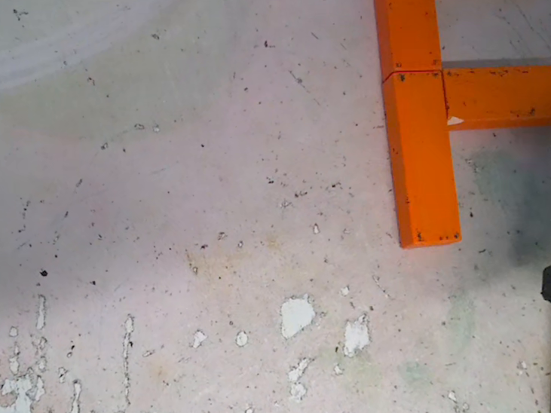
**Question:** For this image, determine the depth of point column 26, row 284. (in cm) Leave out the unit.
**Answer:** 24.0

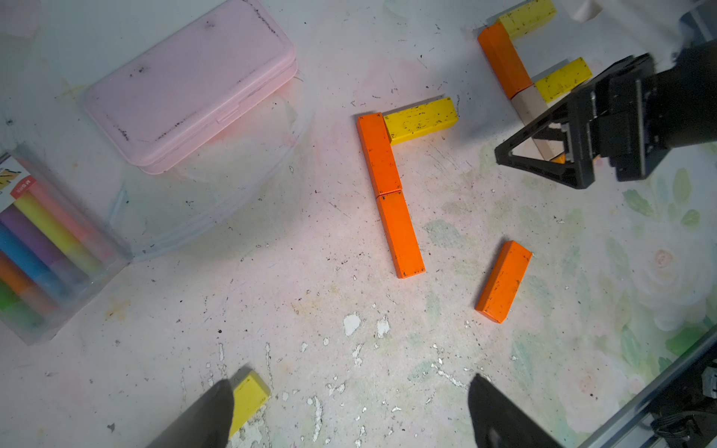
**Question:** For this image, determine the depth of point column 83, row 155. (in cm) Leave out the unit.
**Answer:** 25.1

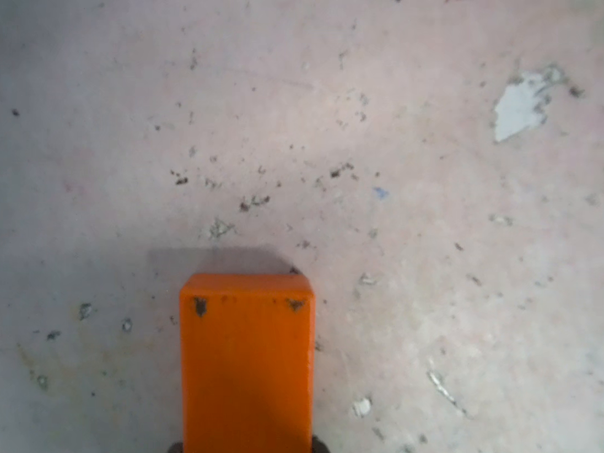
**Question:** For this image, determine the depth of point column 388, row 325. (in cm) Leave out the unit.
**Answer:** 9.1

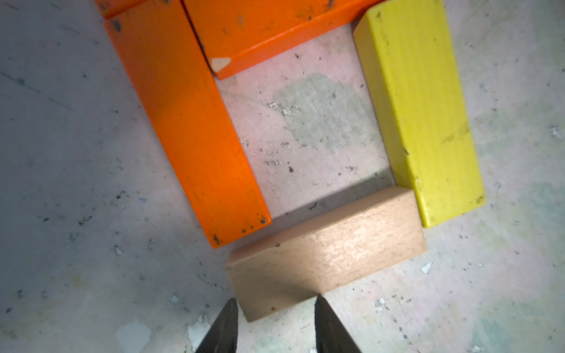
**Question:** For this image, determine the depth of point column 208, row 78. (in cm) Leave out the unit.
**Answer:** 7.4

